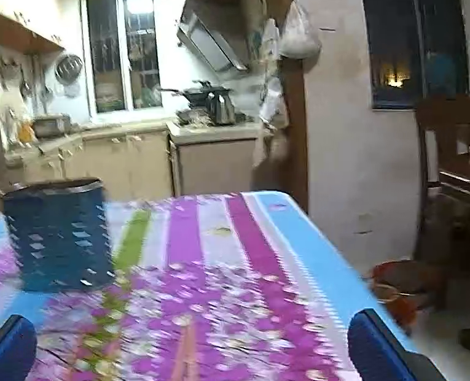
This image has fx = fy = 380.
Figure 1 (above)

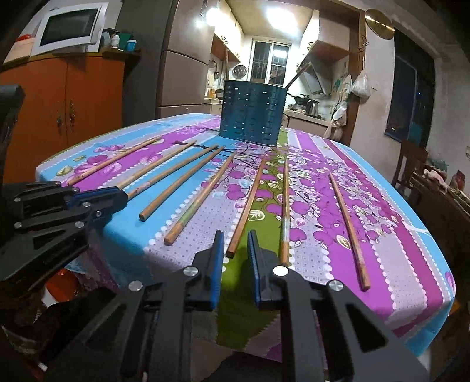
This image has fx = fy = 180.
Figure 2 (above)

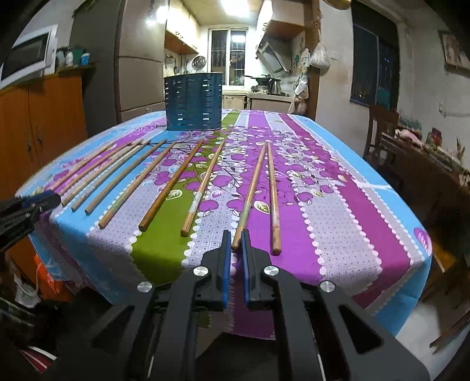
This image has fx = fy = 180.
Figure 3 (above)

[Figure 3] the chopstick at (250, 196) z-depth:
0.18 meters
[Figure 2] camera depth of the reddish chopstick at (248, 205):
0.18 meters
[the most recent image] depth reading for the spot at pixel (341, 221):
0.15 meters
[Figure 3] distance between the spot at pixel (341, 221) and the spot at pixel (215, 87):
0.37 meters
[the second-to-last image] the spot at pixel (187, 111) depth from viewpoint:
1.13 meters
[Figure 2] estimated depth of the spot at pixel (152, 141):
0.33 meters
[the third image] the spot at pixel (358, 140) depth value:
1.50 meters
